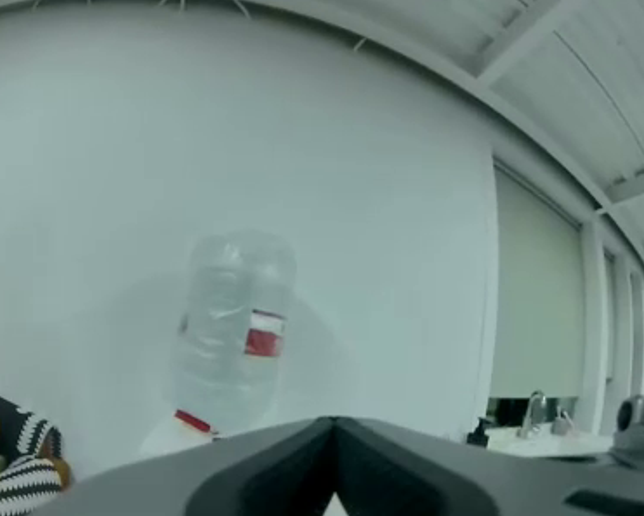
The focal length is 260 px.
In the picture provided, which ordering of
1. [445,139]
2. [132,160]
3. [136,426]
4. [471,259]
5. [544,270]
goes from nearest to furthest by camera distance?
[136,426]
[132,160]
[471,259]
[445,139]
[544,270]

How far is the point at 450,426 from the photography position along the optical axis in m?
0.89

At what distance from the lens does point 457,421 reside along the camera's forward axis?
2.959 feet

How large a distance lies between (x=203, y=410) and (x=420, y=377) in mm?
790

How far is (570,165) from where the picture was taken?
5.065 feet

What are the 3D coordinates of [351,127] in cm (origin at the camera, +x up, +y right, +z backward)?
(59.9, 12.9, -114.6)

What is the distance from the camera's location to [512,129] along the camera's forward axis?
63.30 inches

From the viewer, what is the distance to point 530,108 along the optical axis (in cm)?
145.2

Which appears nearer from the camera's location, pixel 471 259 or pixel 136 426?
pixel 136 426

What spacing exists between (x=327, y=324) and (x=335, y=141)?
2.511 ft

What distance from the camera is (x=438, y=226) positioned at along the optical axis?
1126 mm

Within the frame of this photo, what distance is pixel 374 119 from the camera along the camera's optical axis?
120.4 cm

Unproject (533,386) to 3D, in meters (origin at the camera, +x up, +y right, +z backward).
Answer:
(-0.815, 1.394, -1.284)

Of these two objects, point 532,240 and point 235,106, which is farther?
point 532,240

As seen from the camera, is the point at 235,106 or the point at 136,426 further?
the point at 235,106

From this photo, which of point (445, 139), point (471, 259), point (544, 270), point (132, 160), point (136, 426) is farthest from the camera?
point (544, 270)

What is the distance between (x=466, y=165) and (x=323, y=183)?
863mm

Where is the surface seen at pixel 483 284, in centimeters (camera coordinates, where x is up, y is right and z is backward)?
(-11.2, 77.5, -112.3)

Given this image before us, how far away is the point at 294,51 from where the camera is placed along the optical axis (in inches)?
47.63

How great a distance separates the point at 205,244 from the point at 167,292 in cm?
32.2

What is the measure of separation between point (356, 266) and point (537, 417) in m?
1.18

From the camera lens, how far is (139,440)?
611 millimetres

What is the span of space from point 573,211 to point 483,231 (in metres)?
1.64
